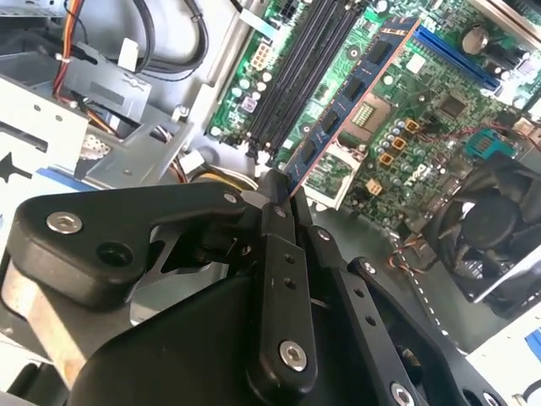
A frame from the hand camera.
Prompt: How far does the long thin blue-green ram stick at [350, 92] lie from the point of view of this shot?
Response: approximately 5.5in

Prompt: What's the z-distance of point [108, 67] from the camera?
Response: approximately 9.6in

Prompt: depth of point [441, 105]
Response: approximately 11.7in

